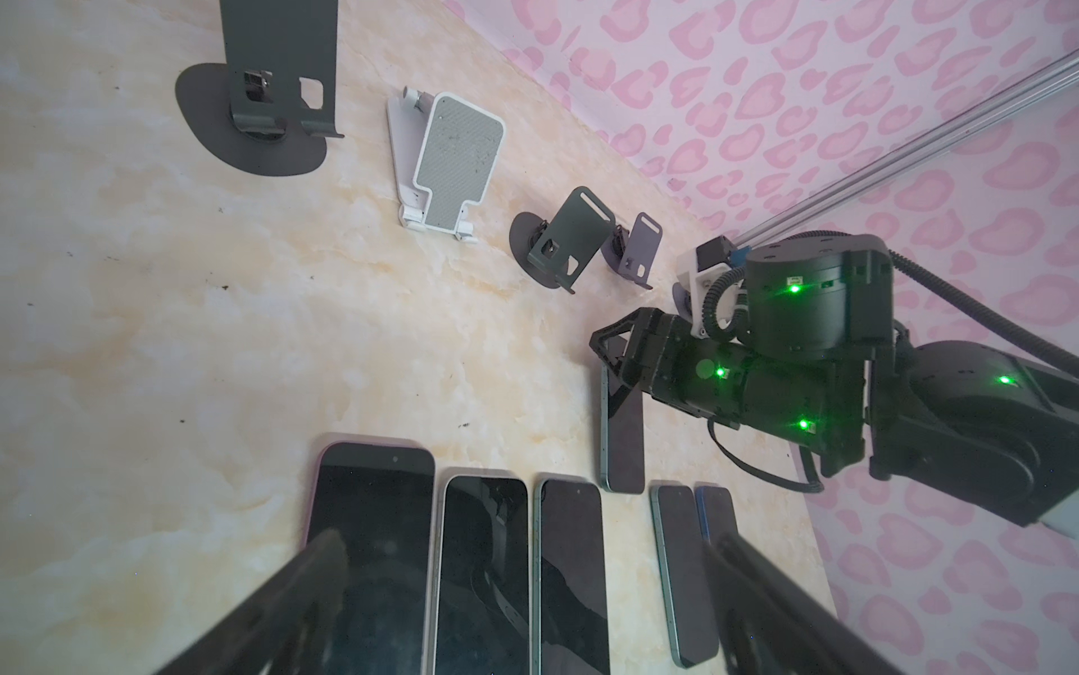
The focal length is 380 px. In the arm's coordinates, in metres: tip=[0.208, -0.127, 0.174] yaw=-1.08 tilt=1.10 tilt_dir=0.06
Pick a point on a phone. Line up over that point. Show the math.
Phone: pixel (571, 650)
Where the gripper would land: (329, 554)
Offset right in the image ≈ 0.177 m
Offset up in the image ≈ -0.062 m
Image right, in the arm's axes = (cos(yaw), sin(yaw)) = (cos(-1.08), sin(-1.08)) = (0.471, -0.882)
Image up, in the arm's axes = (-sin(yaw), cos(yaw)) = (0.882, 0.471)
Move = offset right × image right + offset up × image up = 0.177 × (0.471, -0.882) + (-0.062) × (0.882, 0.471) = (0.029, -0.185) m
New position = tip + move = (0.208, -0.127) + (0.029, -0.185) = (0.237, -0.312) m
Length of the move = √(0.029² + (-0.185)²) = 0.187 m
Lined up before moving (within 0.02 m)? 0.187 ≥ 0.02, so no
